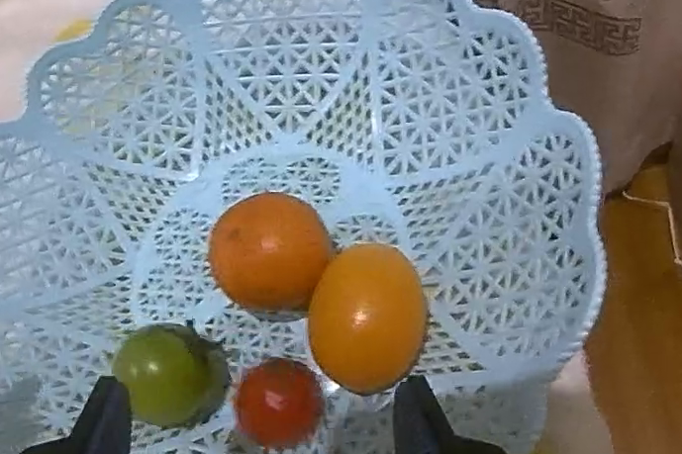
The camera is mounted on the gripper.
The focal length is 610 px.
Operator: Looking at the picture, what's the actual width of the small orange near (370, 311)? In centimeters, please.
Robot: Something like 3.4 cm.
Operator: Find the distance between the green tomato near (166, 369) and the camera. In centimeters, please.
Robot: I'd say 17.9 cm.
Operator: Which is at less depth: the blue lattice plastic basket or the small orange near (370, 311)?
Robot: Should be the small orange.
